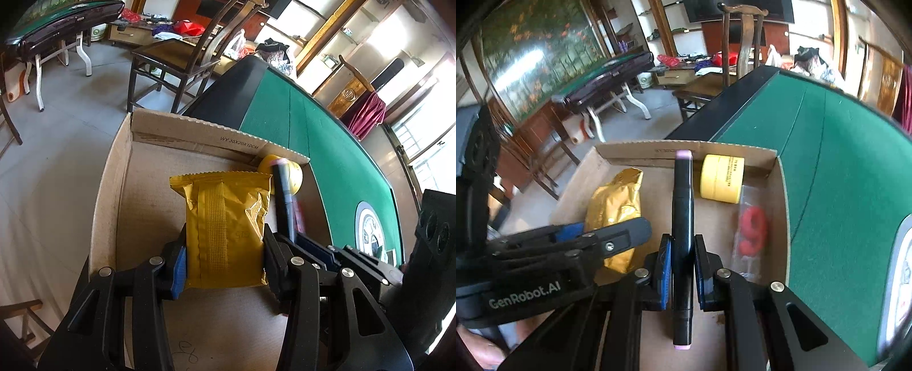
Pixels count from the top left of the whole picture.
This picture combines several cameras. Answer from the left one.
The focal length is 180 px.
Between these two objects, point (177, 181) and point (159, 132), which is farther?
point (159, 132)

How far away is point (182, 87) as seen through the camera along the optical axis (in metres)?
0.80

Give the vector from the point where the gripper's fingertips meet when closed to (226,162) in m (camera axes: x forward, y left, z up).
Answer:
(0.049, 0.000, 0.060)

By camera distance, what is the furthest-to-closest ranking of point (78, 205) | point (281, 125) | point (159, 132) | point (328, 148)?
point (78, 205) > point (328, 148) > point (281, 125) > point (159, 132)

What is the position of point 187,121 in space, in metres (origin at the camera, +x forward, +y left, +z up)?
(0.130, 0.030, 0.052)

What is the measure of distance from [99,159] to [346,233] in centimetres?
115.1

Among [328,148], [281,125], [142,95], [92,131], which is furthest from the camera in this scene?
[142,95]

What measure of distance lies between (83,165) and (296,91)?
3.645 feet

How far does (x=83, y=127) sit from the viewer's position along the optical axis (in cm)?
85.0

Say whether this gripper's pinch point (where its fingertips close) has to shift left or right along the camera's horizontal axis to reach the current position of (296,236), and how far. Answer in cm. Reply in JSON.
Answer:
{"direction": "right", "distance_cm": 5.7}

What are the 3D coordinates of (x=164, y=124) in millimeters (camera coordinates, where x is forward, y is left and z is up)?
(127, 48, 49)

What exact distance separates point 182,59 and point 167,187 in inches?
37.13

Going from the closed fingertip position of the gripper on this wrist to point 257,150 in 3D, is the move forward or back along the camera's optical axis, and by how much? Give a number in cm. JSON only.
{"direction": "forward", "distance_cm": 4.4}

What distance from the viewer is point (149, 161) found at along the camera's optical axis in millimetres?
140

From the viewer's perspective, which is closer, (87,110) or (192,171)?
(192,171)

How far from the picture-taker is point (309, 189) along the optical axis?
0.20 metres

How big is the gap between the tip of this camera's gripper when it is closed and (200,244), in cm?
4.1

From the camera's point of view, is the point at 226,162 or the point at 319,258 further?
the point at 226,162

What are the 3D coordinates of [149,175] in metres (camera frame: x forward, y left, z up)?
(0.136, 0.062, 0.009)

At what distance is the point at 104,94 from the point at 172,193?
1489mm

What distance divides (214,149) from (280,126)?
174mm

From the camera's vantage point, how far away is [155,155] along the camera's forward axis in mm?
144

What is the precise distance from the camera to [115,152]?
100mm

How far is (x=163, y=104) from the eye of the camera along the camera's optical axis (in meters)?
1.19

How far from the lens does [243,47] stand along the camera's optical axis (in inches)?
52.14

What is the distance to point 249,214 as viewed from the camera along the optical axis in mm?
98

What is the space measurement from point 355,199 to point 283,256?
34.7 centimetres
